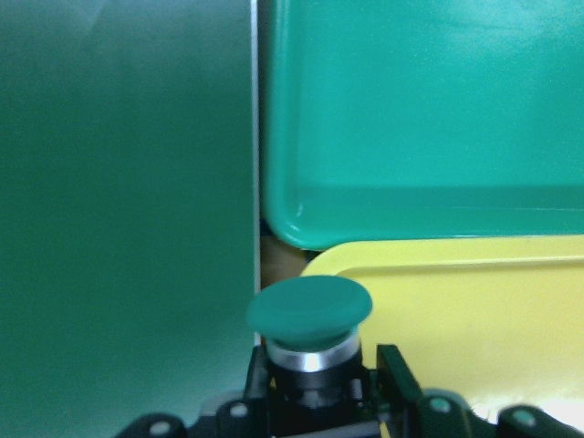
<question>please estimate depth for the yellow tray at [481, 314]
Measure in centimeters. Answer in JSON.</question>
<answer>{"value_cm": 28}</answer>
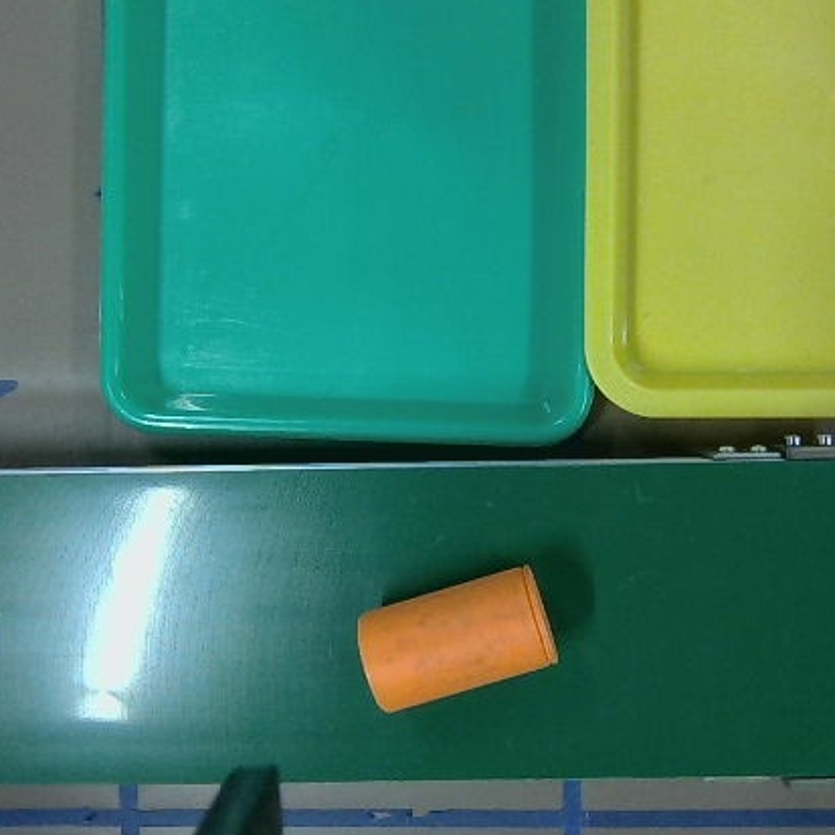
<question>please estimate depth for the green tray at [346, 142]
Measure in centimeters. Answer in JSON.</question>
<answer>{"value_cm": 50}</answer>
